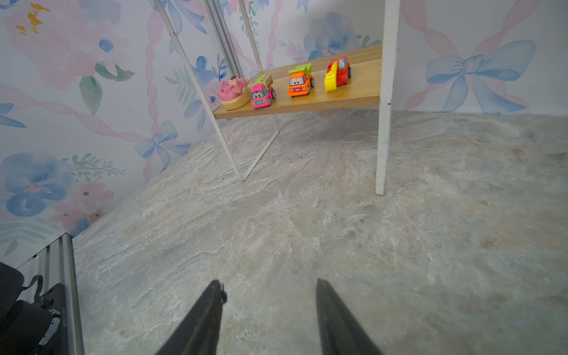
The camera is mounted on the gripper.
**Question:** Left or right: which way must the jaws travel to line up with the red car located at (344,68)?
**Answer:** I'd say right.

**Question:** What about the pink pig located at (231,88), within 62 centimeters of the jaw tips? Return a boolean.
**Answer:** True

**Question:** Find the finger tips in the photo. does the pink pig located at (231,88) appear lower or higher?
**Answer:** The pink pig located at (231,88) is higher in the photo.

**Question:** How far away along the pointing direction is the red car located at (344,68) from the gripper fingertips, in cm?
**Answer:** About 23.3 centimeters along the axis.

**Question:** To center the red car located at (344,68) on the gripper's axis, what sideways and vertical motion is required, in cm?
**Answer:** Move 10.3 centimeters right and 9.0 centimeters up.

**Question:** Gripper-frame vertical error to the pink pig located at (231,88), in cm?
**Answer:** Move the gripper 6.2 centimeters up.

